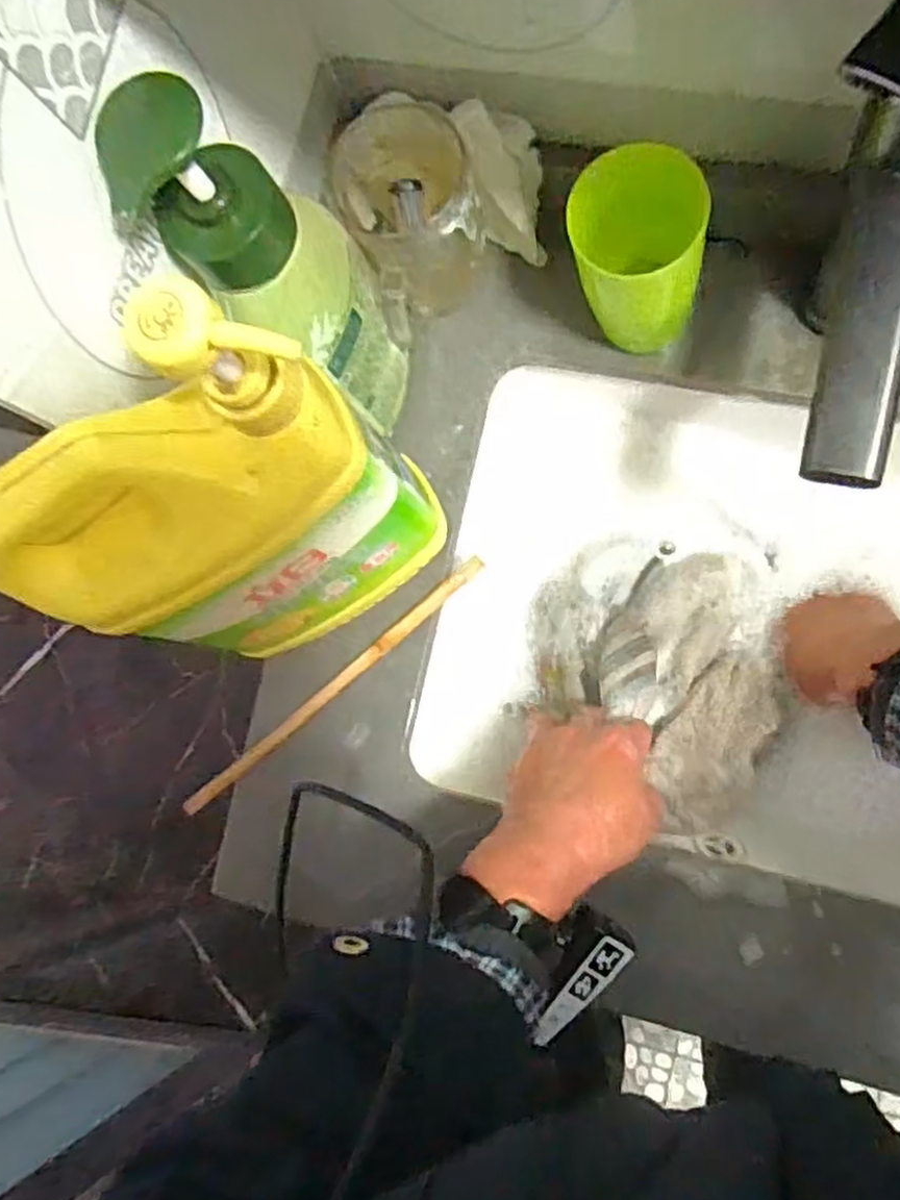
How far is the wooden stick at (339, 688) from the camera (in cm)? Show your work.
Endpoints: (185, 815), (481, 559)
True size ≈ 24.2 cm
Size in the image = √((481 - 185)² + (815 - 559)²) = 391 px
Focal length ≈ 770 px
Distance from the camera = focal length × true size / size in the image = 770 × 24.2 / 391 = 47.7 cm
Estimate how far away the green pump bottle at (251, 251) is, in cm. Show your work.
Endpoints: (100, 106), (407, 389)
True size ≈ 20.7 cm
Size in the image = √((407 - 100)² + (389 - 106)²) = 418 px
Distance from the camera = focal length × true size / size in the image = 770 × 20.7 / 418 = 38.1 cm
